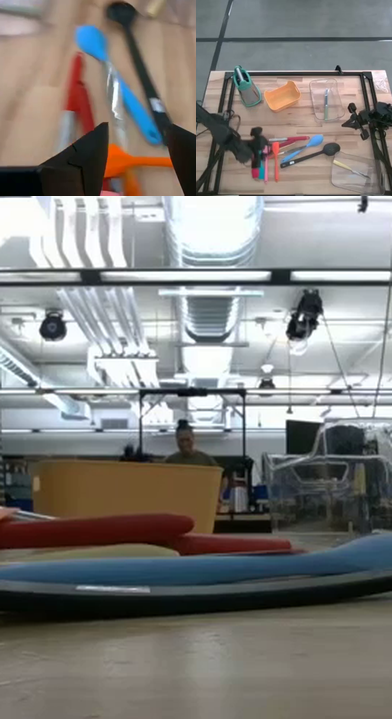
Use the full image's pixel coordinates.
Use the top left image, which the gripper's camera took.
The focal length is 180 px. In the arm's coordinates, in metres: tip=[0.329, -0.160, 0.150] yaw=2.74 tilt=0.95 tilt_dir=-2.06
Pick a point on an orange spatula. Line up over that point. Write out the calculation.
Orange spatula: at (136, 162)
Going straight down, the gripper lands at: (119, 171)
Gap right in the picture ~ 0.022 m
Gap up in the picture ~ 0.012 m
Picture right, in the arm's axes = (cos(yaw), sin(yaw)) = (cos(2.74), sin(2.74)) = (-0.920, 0.391)
Picture up, in the arm's axes = (-sin(yaw), cos(yaw)) = (-0.391, -0.920)
Move = gap right * picture right + gap up * picture up = 0.022 * (-0.920, 0.391) + 0.012 * (-0.391, -0.920) = (-0.025, -0.002) m
Target = tip + move = (0.329, -0.160) + (-0.025, -0.002) = (0.304, -0.162) m
Distance to move = sqrt((-0.025)**2 + (-0.002)**2) = 0.025 m
Lined up before moving (within 0.02 m)? 0.025 >= 0.02, so no
